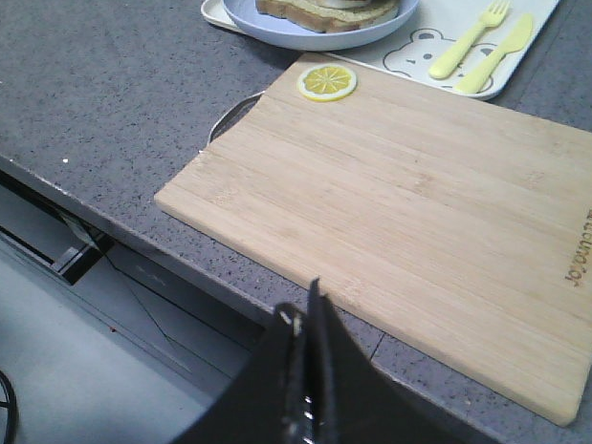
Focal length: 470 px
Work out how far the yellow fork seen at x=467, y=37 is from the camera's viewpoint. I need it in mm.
Depth: 499mm.
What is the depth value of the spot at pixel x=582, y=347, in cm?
I'd say 28.8cm.
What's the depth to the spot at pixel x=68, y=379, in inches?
Somewhere near 45.4in.
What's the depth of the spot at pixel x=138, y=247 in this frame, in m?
I'd estimate 0.407m.
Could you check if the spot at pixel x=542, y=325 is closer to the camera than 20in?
Yes
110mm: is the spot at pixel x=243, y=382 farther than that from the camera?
No
